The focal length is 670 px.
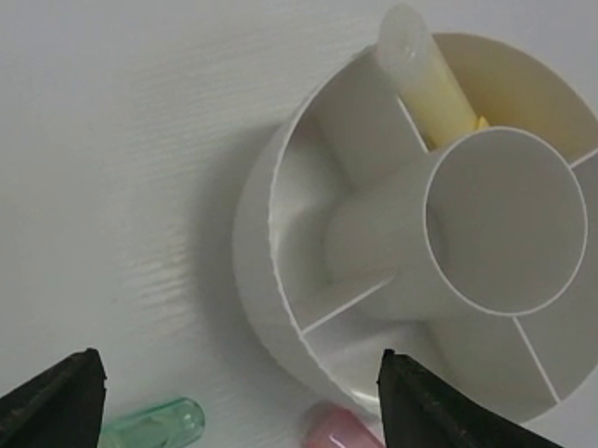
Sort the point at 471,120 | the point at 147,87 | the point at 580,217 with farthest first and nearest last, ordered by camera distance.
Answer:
1. the point at 147,87
2. the point at 471,120
3. the point at 580,217

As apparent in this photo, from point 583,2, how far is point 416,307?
0.246 metres

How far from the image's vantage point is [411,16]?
0.762ft

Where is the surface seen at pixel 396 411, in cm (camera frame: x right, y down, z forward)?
(1.9, 3.8, 13.2)

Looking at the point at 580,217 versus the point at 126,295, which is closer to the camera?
the point at 580,217

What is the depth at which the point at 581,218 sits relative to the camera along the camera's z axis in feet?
0.752

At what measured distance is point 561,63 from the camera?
1.248 ft

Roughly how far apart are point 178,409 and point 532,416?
5.76 inches

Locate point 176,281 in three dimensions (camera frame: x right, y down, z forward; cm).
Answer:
(-5.6, 2.7, 30.2)

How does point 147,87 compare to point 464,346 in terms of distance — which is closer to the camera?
point 464,346

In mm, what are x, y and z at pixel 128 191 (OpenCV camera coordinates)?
(-77, -14, 302)

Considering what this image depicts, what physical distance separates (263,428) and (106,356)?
7.9 centimetres

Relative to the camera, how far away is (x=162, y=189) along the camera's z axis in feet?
1.006

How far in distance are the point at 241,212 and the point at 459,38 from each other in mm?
105

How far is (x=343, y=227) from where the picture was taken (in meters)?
0.280

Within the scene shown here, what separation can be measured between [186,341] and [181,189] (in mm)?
70

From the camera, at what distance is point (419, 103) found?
24.5 cm

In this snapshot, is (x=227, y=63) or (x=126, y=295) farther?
(x=227, y=63)

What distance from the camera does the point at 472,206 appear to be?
0.274 metres

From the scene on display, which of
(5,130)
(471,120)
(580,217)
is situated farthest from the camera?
(5,130)

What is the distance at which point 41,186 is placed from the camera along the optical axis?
291mm

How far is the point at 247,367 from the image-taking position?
30.6cm

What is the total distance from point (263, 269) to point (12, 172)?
0.131 m
